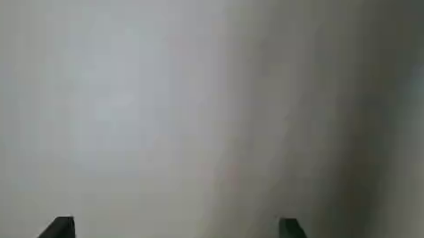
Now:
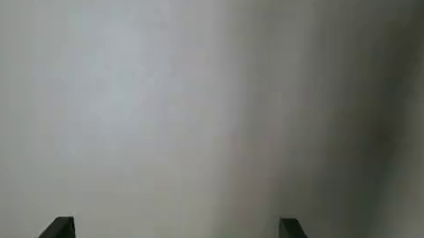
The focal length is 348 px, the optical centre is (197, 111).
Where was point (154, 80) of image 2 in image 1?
[163, 86]
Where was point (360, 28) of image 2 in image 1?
[359, 54]
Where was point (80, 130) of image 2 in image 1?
[86, 128]
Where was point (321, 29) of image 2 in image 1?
[323, 53]
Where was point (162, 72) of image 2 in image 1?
[170, 79]
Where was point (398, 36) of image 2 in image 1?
[393, 65]
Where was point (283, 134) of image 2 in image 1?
[280, 148]
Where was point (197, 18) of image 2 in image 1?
[209, 31]
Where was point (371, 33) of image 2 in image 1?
[369, 60]
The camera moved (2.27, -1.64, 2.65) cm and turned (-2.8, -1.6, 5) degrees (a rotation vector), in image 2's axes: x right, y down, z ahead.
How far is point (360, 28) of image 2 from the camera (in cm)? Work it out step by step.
In image 1: (359, 54)
Lens distortion: small
Corrected for the turn = (359, 54) rotated by (2.8, 1.6, -5) degrees = (366, 21)
Shift in y = 21 - 28 = -7 px, too small to triangulate
Estimated depth ~ 54.3 cm
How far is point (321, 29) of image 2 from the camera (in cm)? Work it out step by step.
In image 1: (323, 53)
Lens distortion: small
Corrected for the turn = (323, 53) rotated by (2.8, 1.6, -5) degrees = (329, 23)
Shift in x = 329 - 321 = 8 px, too small to triangulate
Estimated depth ~ 54.3 cm
